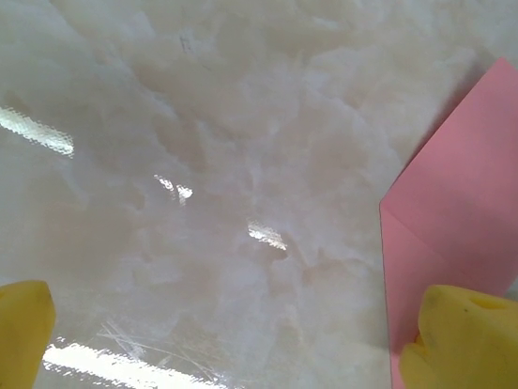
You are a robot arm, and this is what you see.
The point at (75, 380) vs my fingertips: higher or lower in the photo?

Lower.

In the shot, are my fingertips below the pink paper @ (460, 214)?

Yes.

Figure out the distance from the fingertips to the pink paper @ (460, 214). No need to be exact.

Approx. 6 inches.

